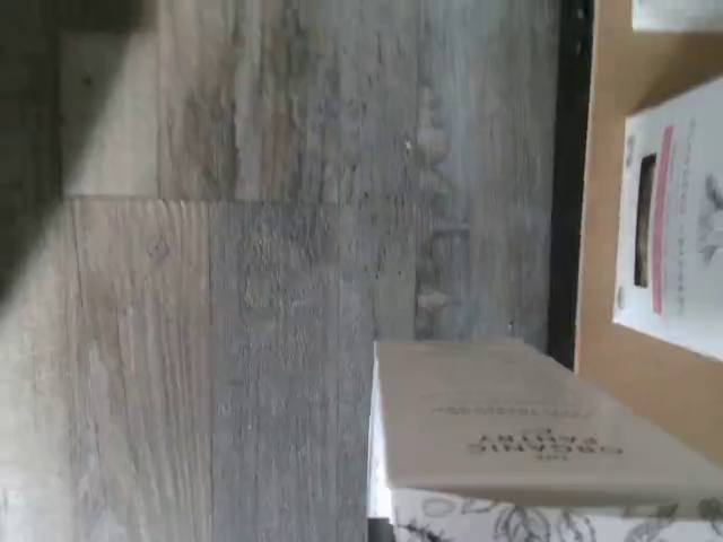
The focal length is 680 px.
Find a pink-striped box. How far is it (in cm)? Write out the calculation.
Pixel: (678, 226)
Edges: (667, 101), (667, 341)
Size in pixels = 341 − 101 = 240 px
Physical size ≈ 12.1 cm
Distance = focal length × physical size / size in pixels = 680 × 12.1 / 240 = 34.3 cm
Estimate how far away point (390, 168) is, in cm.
46.7
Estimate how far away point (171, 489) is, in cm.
48.0
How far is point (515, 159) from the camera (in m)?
0.472
